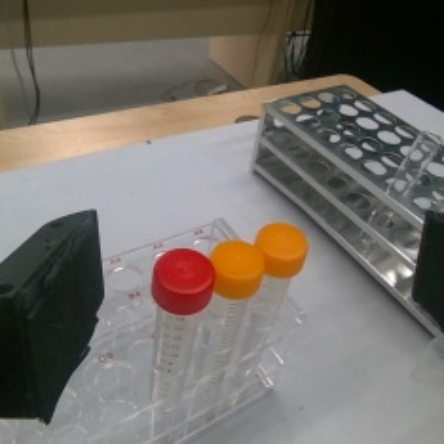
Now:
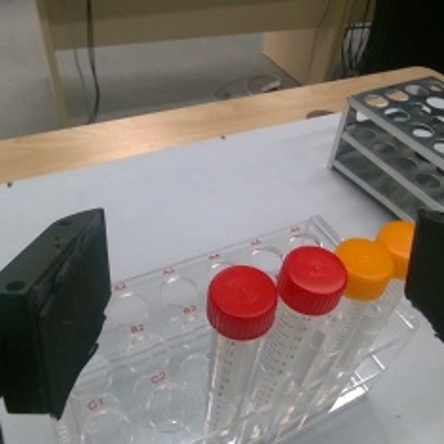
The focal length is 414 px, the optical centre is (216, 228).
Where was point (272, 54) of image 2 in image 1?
[218, 58]
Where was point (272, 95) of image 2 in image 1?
[204, 100]
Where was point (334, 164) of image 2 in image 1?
[255, 168]
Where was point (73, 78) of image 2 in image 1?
[11, 79]
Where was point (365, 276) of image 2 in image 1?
[234, 276]
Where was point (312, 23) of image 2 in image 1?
[254, 29]
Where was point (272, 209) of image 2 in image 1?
[193, 213]
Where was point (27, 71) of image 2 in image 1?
out of view
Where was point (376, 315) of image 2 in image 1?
[262, 312]
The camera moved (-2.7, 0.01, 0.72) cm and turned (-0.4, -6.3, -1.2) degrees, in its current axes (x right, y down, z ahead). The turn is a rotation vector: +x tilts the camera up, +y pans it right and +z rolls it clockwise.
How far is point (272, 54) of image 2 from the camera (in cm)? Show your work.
In image 1: (218, 58)
Lens distortion: small
Without the rotation = (218, 58) rotated by (0.4, 6.3, 1.2) degrees = (267, 54)
Disparity in x = 267 - 272 = -5 px, too small to triangulate
Depth ~ 223.6 cm
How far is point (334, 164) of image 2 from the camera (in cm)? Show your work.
In image 1: (255, 168)
Lens distortion: small
Without the rotation = (255, 168) rotated by (0.4, 6.3, 1.2) degrees = (303, 165)
Disparity in x = 303 - 334 = -31 px
Pixels from centre = 303 - 216 = 87 px
Depth = (focal length * move right - pixels from centre * move ahead) / disparity = (414 * (-2.7) - 87 * 0.72) / (-31) = (-1117.8 - 62.64) / (-31) = -1180.44 / (-31) = 38.1 cm
